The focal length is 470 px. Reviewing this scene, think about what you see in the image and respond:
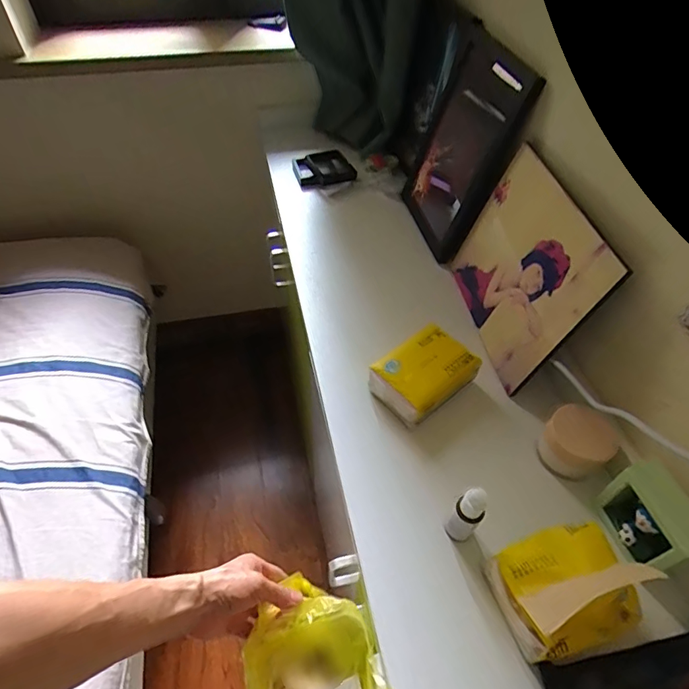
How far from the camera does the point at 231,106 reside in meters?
1.054

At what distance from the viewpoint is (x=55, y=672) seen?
1.146 feet

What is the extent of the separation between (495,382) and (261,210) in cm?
106.0

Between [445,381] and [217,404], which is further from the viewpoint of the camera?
[217,404]

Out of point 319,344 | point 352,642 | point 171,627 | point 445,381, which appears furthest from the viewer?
point 319,344

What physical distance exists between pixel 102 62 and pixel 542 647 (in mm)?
1126

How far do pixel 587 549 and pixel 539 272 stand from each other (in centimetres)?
35.6

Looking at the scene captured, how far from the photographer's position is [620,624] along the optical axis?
491 millimetres

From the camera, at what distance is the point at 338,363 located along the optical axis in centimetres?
75.7

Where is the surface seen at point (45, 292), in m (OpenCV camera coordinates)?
(-0.626, -0.109, 0.985)

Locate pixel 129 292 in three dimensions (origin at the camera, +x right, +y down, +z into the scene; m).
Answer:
(-0.489, -0.119, 1.065)

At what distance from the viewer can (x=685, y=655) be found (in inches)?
19.28

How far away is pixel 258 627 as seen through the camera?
52.9 centimetres

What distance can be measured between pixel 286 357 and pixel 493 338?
40.39 inches

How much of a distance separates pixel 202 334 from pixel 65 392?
2.383ft

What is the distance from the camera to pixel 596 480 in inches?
23.79

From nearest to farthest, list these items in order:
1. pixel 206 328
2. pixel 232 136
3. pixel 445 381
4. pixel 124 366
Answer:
pixel 445 381, pixel 124 366, pixel 232 136, pixel 206 328

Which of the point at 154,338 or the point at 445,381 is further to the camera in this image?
the point at 154,338

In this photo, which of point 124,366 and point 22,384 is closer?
point 22,384

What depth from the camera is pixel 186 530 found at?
1.269 meters

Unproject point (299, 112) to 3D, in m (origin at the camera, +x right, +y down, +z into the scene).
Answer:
(-0.110, -0.563, 1.140)

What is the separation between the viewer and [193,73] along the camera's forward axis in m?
0.878

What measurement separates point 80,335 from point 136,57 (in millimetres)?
549
